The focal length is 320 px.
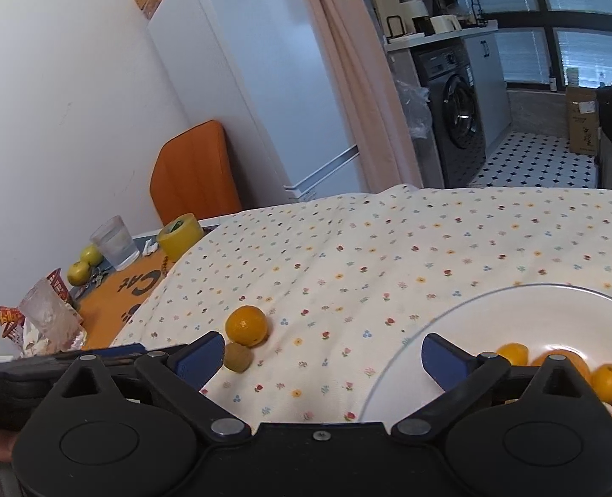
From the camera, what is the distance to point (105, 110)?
1000 millimetres

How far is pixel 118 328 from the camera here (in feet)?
1.370

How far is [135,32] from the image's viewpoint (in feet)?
3.162

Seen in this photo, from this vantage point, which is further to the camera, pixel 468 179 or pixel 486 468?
pixel 468 179

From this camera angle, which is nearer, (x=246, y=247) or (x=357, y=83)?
(x=246, y=247)

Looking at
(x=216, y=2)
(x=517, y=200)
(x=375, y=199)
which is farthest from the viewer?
(x=216, y=2)

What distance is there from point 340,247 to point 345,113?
85.9 centimetres

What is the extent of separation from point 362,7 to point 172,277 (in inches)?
42.63

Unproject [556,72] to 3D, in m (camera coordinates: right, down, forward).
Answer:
(1.836, -1.349, 1.520)

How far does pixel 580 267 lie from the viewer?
0.197 m

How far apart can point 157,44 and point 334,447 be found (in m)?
1.424

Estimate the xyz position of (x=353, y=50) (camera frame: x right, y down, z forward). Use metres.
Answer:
(0.156, -0.687, 0.938)

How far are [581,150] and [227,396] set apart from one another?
2.413 meters

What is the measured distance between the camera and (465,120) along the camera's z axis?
153.5cm

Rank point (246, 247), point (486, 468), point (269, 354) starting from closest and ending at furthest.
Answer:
point (486, 468) → point (269, 354) → point (246, 247)

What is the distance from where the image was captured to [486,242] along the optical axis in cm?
27.5

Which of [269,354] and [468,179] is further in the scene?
[468,179]

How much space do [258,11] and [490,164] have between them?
1695mm

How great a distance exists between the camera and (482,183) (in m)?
1.637

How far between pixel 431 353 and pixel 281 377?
16.1 cm

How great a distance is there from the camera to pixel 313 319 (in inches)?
11.05

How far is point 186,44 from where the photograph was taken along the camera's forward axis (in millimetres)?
876

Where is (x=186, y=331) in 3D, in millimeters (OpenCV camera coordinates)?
(-138, 95, 339)
